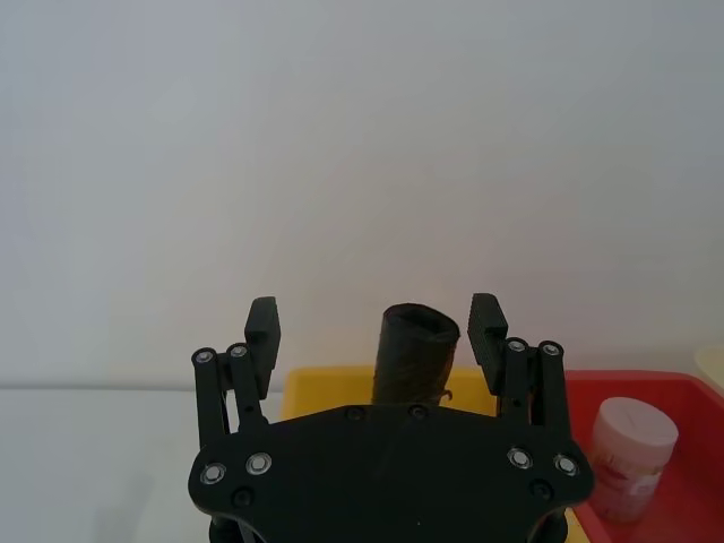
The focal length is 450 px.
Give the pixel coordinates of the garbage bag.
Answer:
(414, 353)

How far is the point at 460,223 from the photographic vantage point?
1.385 ft

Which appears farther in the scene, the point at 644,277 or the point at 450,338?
the point at 644,277

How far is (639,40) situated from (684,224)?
185 millimetres

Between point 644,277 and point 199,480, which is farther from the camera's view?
point 644,277

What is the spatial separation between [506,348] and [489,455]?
0.154ft

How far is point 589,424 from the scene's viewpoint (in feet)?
1.399

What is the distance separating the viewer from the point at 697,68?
0.379 meters

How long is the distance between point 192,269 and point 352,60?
0.822 ft

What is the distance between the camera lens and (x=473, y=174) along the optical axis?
40.2 cm

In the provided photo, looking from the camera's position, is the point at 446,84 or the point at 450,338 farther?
the point at 446,84

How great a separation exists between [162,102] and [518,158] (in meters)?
0.319

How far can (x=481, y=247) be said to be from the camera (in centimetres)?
43.1

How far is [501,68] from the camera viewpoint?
37.3 centimetres

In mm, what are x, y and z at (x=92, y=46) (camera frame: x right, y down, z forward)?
(-227, -191, 372)

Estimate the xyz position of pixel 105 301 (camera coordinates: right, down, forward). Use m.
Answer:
(-0.266, 0.030, 0.461)

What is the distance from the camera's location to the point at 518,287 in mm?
446

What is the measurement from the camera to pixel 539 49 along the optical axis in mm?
371
